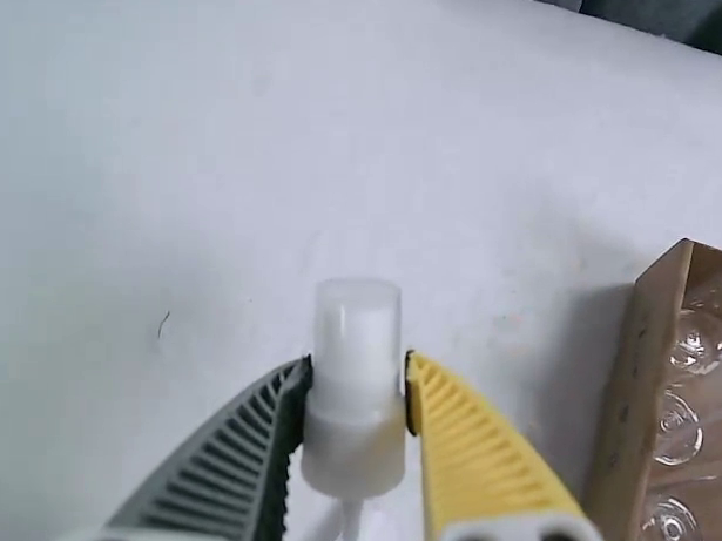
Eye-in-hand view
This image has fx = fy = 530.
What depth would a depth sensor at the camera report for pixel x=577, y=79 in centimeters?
36.8 centimeters

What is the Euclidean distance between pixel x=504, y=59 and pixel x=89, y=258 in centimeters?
29.6 centimeters

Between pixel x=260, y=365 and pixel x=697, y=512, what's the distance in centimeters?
21.7 centimeters

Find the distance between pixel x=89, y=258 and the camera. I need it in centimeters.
29.0 centimeters

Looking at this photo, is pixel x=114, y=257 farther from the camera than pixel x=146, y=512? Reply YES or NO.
YES

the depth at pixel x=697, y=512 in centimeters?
24.1 centimeters

